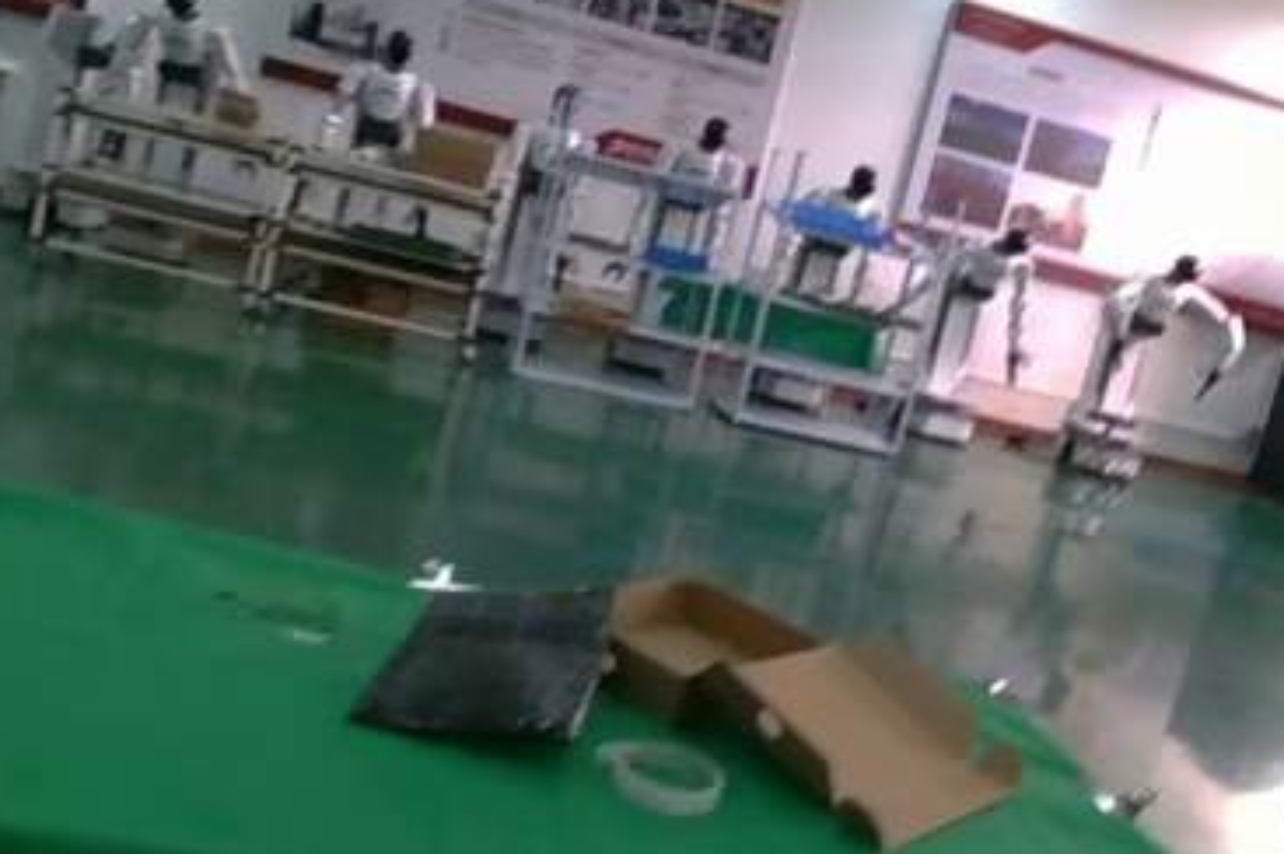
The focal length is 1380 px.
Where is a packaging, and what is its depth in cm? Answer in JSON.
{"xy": [844, 715], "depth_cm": 120.4}
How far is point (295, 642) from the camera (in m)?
1.163
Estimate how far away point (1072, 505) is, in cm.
736.0
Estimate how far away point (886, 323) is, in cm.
758.7
